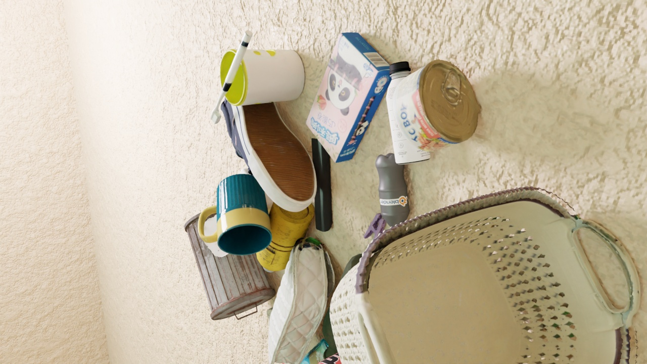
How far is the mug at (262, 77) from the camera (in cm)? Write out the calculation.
Edges: (220, 77), (304, 77)
Real span across the view ≈ 13.0 cm
Span in pixels = 304 − 220 = 84 px
Focal length ≈ 460 px
Distance = focal length × real span / span in pixels = 460 × 13.0 / 84 = 71.2 cm
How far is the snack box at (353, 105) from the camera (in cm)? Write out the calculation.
Edges: (370, 44), (327, 153)
Real span across the view ≈ 15.7 cm
Span in pixels = √((370 − 327)² + (153 − 44)²) = 117 px
Distance = focal length × real span / span in pixels = 460 × 15.7 / 117 = 61.7 cm
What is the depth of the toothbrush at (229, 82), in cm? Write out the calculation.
Edges: (248, 30), (213, 122)
Real span across the view ≈ 14.3 cm
Span in pixels = √((248 − 213)² + (122 − 30)²) = 98 px
Distance = focal length × real span / span in pixels = 460 × 14.3 / 98 = 67.1 cm
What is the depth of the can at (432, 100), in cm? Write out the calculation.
Edges: (434, 60), (434, 150)
Real span across the view ≈ 9.3 cm
Span in pixels = 150 − 60 = 90 px
Distance = focal length × real span / span in pixels = 460 × 9.3 / 90 = 47.5 cm
